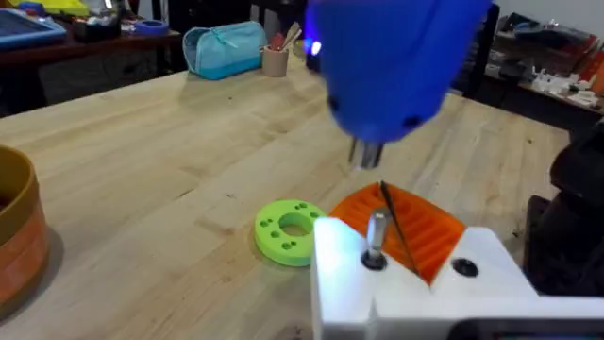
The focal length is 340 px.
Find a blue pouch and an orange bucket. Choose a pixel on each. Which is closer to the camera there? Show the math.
Blue pouch: at (226, 47), depth ≈ 72.8 cm
Orange bucket: at (14, 235), depth ≈ 26.2 cm
Compare the depths: 26.2 < 72.8
Closer: orange bucket
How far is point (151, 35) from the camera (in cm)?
125.6
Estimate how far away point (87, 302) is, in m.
0.295
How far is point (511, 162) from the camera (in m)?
0.625
